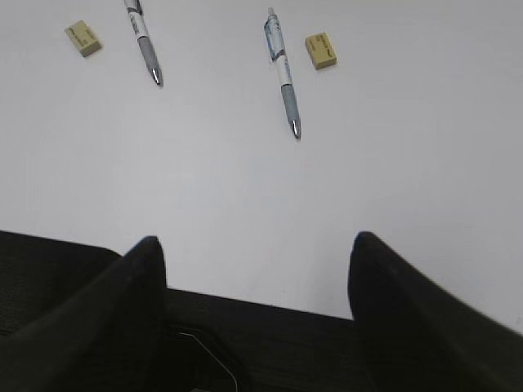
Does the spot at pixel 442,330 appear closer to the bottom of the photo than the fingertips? Yes.
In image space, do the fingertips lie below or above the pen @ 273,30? Below.
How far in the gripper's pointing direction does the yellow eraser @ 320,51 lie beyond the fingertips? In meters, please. 0.308 meters.
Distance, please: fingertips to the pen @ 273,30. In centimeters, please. 33.3 centimeters.
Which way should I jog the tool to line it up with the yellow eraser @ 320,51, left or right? Right.
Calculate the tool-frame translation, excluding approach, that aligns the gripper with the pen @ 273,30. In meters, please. Right by 0.021 meters, up by 0.044 meters.
